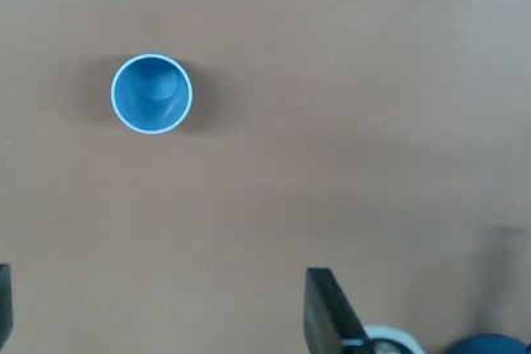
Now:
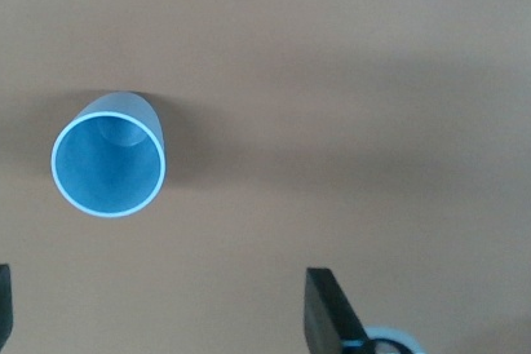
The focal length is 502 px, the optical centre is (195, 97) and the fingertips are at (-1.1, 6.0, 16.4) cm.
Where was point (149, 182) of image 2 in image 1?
[179, 109]
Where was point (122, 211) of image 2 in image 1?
[159, 129]
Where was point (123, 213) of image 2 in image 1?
[160, 131]
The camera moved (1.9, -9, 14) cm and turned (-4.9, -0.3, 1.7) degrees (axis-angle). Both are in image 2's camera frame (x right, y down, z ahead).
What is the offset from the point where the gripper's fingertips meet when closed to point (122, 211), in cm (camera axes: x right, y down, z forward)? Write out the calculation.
In image 1: (159, 129)
Lens distortion: small
Without the rotation = (159, 129) rotated by (4.9, 0.3, -1.7) degrees = (162, 87)
Disparity in y = 87 - 211 = -124 px
Pixels from centre = 87 - 97 = -10 px
Depth = (focal length · move down - pixels from centre · move ahead) / disparity = (502 · (-9) - (-10) · 14) / (-124) = (-4518 - (-140)) / (-124) = -4378 / (-124) = 35.3 cm
Right of the camera = (x - centre x) · depth / focal length = (122 - 195) · 35.3 / 502 = -5.1 cm
Down from the camera = (y - centre y) · depth / focal length = (211 - 97) · 35.3 / 502 = 8.0 cm
Offset = (right, down, depth) - fingertips = (-5.1, 8.0, 35.3) - (-1.1, 6.0, 16.4) = (-4.0, 2.0, 18.9) cm
Between the fingers? no
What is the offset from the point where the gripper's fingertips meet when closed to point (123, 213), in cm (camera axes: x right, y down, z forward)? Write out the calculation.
In image 1: (160, 131)
Lens distortion: small
Without the rotation = (160, 131) rotated by (4.9, 0.3, -1.7) degrees = (163, 89)
Disparity in y = 89 - 213 = -124 px
Pixels from centre = 89 - 97 = -8 px
Depth = (focal length · move down - pixels from centre · move ahead) / disparity = (502 · (-9) - (-8) · 14) / (-124) = (-4518 - (-112)) / (-124) = -4406 / (-124) = 35.5 cm
Right of the camera = (x - centre x) · depth / focal length = (123 - 195) · 35.5 / 502 = -5.1 cm
Down from the camera = (y - centre y) · depth / focal length = (213 - 97) · 35.5 / 502 = 8.2 cm
Offset = (right, down, depth) - fingertips = (-5.1, 8.2, 35.5) - (-1.1, 6.0, 16.4) = (-4.0, 2.2, 19.1) cm
Between the fingers? no
